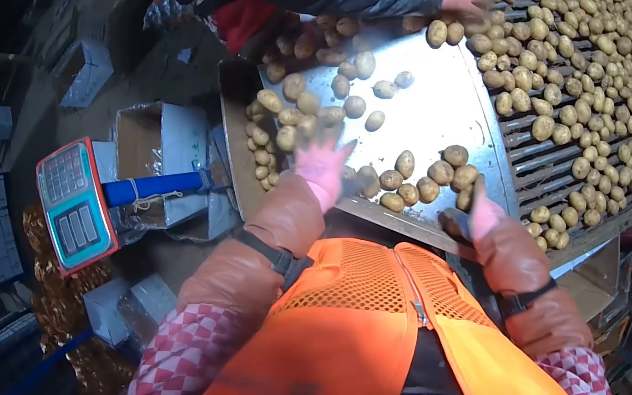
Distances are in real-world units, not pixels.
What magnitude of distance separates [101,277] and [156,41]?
1.55 meters

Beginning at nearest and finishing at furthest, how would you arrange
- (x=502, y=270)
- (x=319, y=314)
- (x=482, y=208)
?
(x=319, y=314) → (x=502, y=270) → (x=482, y=208)

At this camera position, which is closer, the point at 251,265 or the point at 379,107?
the point at 251,265

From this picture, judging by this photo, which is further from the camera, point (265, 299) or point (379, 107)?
point (379, 107)

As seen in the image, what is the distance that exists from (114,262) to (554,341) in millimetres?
2217

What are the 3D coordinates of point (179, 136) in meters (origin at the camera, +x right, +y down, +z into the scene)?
(-0.472, -0.206, 0.866)

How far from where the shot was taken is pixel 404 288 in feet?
0.91

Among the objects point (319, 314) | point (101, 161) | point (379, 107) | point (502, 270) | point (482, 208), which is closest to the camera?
point (319, 314)

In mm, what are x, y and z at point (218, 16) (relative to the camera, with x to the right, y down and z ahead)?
(-199, -346, 436)

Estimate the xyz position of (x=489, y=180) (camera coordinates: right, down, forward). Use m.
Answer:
(0.348, -0.037, 0.487)

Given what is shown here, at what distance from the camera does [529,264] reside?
308mm

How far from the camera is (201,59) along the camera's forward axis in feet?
4.27

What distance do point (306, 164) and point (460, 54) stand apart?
385 millimetres

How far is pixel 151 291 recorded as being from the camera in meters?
1.32

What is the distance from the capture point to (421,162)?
517mm

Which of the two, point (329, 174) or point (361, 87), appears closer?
point (329, 174)

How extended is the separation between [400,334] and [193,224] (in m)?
1.09

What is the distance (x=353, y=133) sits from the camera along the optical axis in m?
0.53

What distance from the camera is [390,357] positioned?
0.17 metres

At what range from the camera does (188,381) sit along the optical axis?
0.15 meters

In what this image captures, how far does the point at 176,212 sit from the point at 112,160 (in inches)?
12.92

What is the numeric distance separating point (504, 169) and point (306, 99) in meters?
0.42

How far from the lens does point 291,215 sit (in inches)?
15.58
